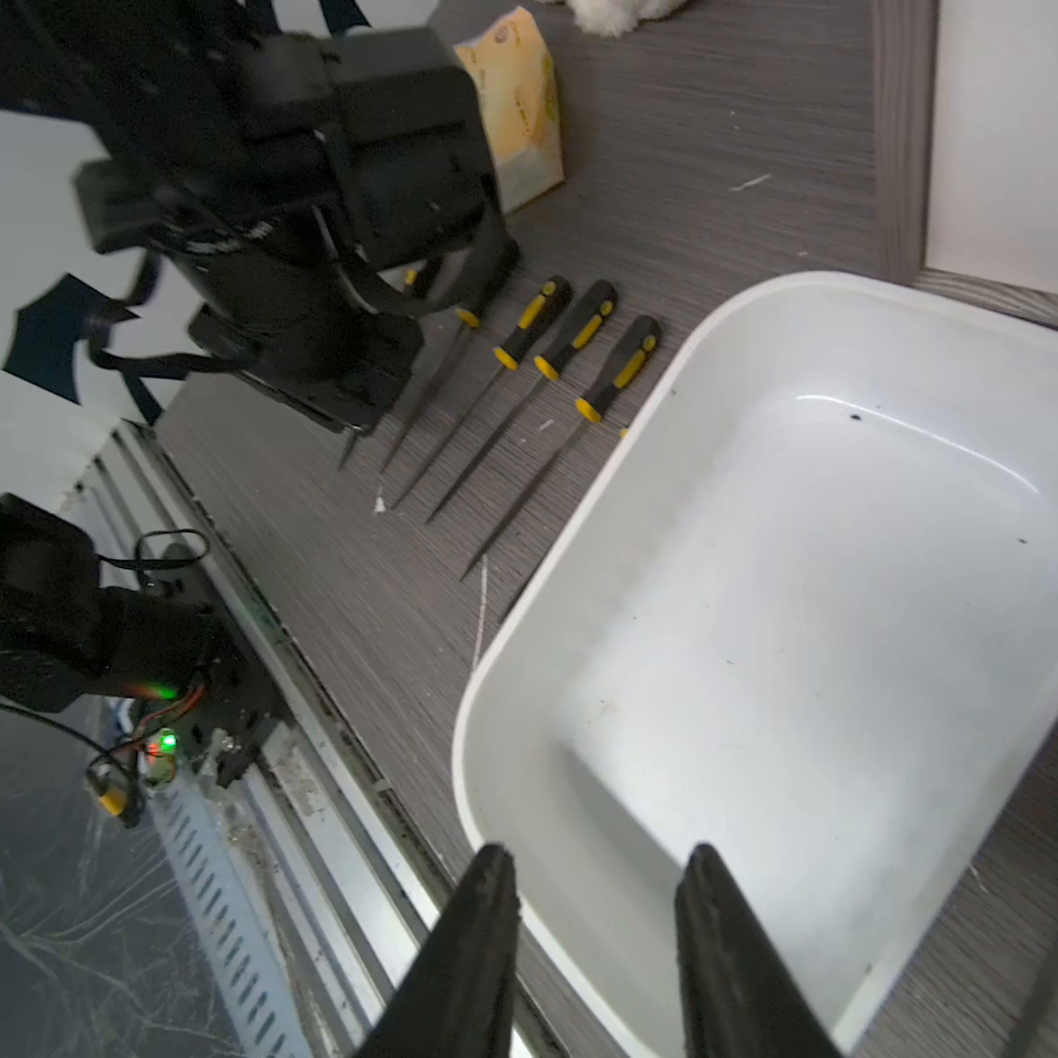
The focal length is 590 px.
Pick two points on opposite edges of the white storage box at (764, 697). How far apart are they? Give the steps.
True size ≈ 24.0 cm
Edge pixels: (580, 996), (1001, 315)
Size in pixels = √((1001 - 580)² + (996 - 315)²) = 801 px
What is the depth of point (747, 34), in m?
0.374
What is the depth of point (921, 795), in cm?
20.9
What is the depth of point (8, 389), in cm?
51.4
